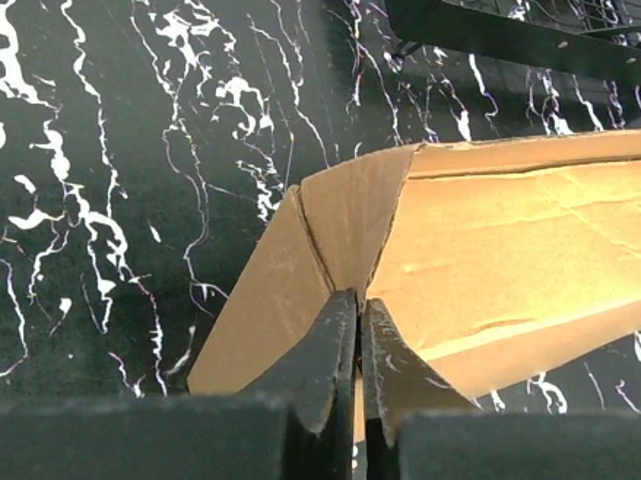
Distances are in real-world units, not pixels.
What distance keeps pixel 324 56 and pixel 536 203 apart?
10.23 inches

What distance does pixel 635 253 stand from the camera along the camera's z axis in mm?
213

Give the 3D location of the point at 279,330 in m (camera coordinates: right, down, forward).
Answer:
(-0.013, 0.030, 0.189)

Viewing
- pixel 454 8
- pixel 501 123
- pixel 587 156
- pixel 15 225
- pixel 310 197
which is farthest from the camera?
pixel 501 123

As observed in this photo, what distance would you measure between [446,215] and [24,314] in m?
0.22

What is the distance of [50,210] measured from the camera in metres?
0.31

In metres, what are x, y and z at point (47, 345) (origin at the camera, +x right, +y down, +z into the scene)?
(-0.133, 0.051, 0.289)

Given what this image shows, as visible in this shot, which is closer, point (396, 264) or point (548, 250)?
point (396, 264)

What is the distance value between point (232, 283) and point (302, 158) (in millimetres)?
101

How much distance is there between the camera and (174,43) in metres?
0.37

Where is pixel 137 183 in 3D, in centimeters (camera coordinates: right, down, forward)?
(-10.3, -3.3, 33.4)

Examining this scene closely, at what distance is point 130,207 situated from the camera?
32.8 centimetres

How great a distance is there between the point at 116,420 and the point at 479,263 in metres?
0.16

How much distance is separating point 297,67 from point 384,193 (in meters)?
0.30

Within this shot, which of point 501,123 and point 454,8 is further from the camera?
point 501,123

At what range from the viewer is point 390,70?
1.467ft

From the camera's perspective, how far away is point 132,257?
320 mm

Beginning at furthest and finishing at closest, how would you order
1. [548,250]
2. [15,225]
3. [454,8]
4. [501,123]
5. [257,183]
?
[501,123], [454,8], [257,183], [15,225], [548,250]

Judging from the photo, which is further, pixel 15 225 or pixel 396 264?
pixel 15 225

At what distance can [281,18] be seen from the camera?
16.40 inches

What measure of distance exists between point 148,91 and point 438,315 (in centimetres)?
25.8

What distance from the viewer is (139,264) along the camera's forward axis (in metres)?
0.32

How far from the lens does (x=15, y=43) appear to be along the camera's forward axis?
1.084 feet
